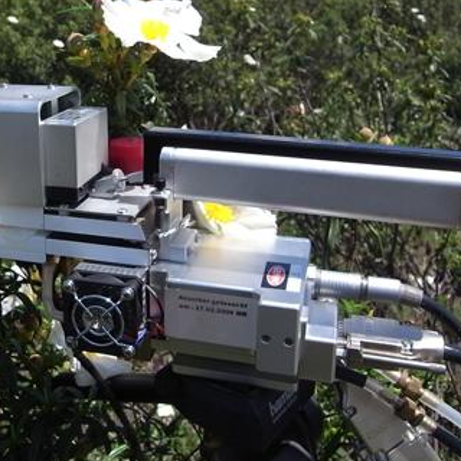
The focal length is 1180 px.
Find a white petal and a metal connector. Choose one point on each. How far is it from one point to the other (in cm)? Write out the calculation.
White petal: pixel (186, 48), depth ≈ 57.8 cm
Metal connector: pixel (362, 287), depth ≈ 54.7 cm
Offset across the image ≈ 13.9 cm
Depth offset = 57.8 - 54.7 = 3.1 cm
Straight-line distance = √(offset across the image² + depth offset²) = √(13.9² + 3.1²) = 14.2 cm
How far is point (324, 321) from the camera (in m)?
0.530
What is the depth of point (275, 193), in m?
0.521
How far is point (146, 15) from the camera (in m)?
0.581
